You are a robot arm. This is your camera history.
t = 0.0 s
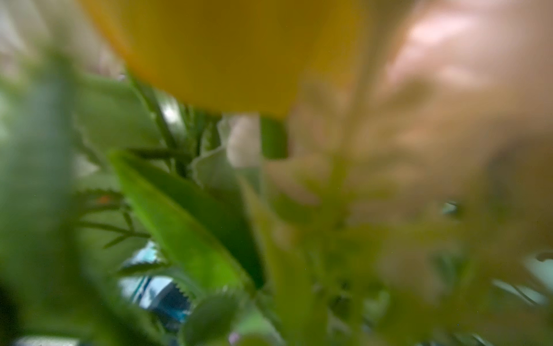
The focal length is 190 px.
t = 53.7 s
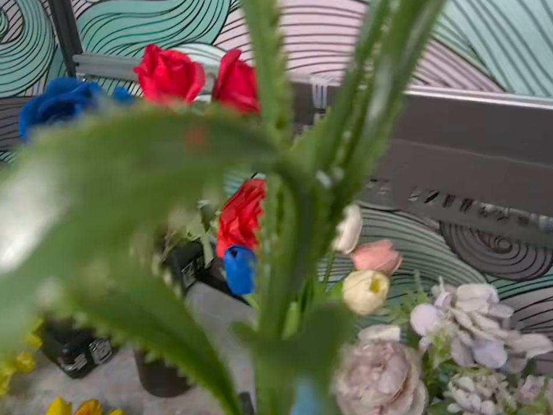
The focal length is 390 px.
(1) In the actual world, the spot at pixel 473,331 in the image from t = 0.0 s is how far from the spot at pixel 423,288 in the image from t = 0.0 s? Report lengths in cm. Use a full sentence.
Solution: As the crow flies, the spot at pixel 473,331 in the image from t = 0.0 s to the spot at pixel 423,288 in the image from t = 0.0 s is 2.9 cm.
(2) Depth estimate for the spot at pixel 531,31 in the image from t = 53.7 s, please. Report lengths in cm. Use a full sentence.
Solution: Seen from the camera, the spot at pixel 531,31 in the image from t = 53.7 s lies at a depth of 38.5 cm.
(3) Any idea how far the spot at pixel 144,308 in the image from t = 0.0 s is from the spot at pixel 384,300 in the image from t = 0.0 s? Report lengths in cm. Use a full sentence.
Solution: The spot at pixel 384,300 in the image from t = 0.0 s lies at a distance from the spot at pixel 144,308 in the image from t = 0.0 s of about 8.7 cm.
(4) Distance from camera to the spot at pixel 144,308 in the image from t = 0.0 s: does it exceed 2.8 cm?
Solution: Yes
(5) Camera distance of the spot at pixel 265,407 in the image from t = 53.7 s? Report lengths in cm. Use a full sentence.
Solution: Relative to the camera, the spot at pixel 265,407 in the image from t = 53.7 s sits at a depth of 8.7 cm.
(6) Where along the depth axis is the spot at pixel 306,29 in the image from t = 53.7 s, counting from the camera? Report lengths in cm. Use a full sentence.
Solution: Along the camera's viewing axis, the spot at pixel 306,29 in the image from t = 53.7 s is 49.1 cm out.
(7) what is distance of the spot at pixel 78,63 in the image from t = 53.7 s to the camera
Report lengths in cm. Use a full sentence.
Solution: The range from the camera to the spot at pixel 78,63 in the image from t = 53.7 s is 71.9 cm.
